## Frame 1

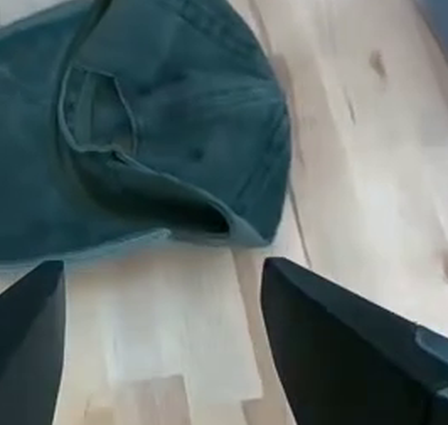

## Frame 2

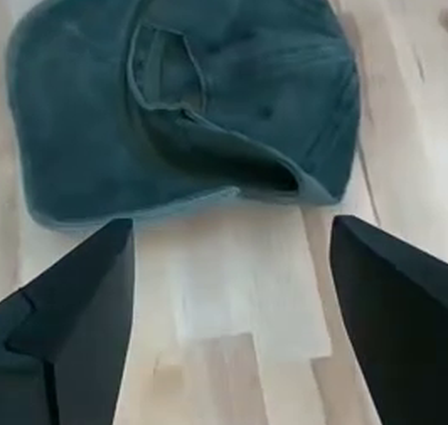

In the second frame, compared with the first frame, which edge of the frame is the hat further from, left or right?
Left

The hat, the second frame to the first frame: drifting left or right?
Left

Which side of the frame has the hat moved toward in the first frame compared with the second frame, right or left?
Left

